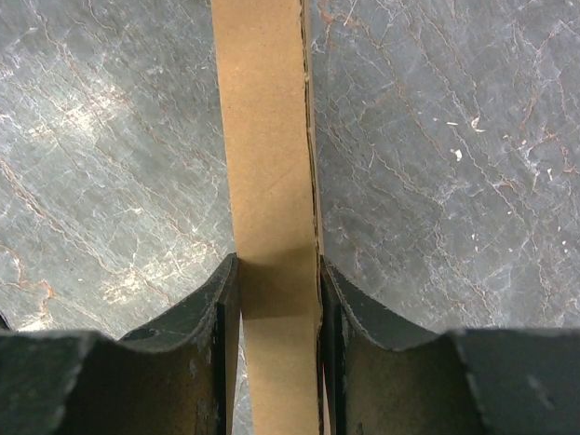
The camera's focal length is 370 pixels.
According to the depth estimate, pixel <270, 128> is 122 mm from the camera.
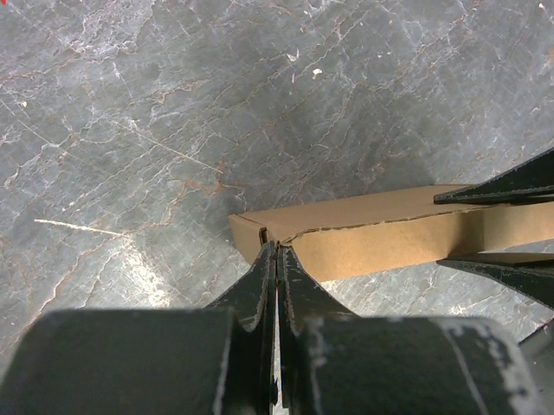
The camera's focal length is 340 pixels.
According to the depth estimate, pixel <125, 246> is 267 mm from the camera.
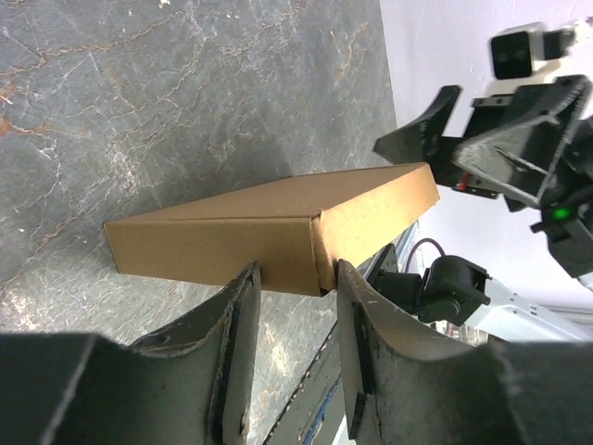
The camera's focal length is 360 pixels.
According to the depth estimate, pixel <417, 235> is 810 mm from the camera.
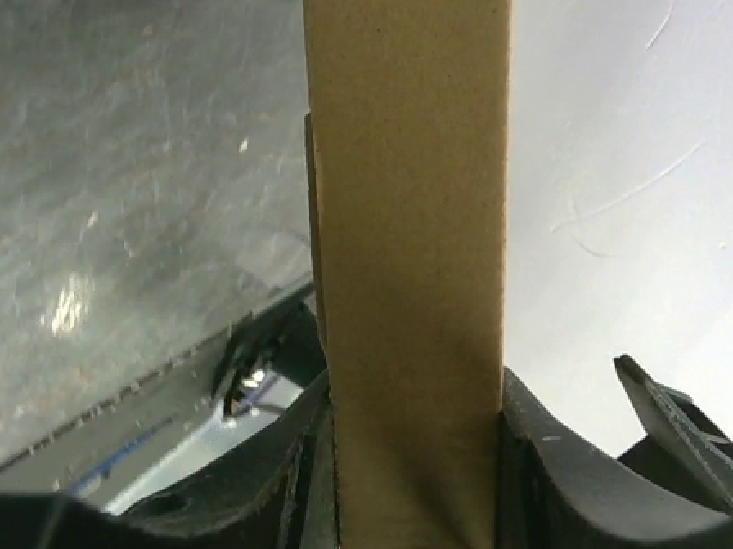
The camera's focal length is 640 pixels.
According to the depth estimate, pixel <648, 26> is 684 mm from the camera.
